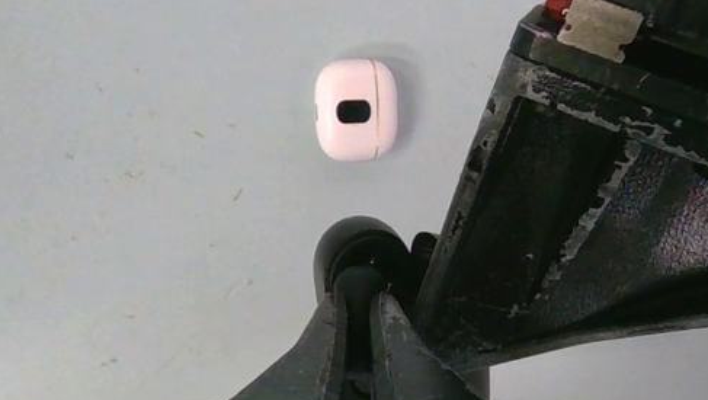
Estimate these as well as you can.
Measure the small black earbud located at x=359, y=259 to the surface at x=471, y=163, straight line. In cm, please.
Just about 5.1 cm.
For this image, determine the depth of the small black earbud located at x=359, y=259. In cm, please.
Roughly 15.6 cm.
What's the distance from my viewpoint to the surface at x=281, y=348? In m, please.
It's roughly 0.360 m from the lens.
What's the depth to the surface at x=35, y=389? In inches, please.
Depth: 12.3 in.
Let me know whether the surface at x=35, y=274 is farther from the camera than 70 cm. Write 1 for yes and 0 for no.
0
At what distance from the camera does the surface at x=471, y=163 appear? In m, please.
That's 0.113 m.
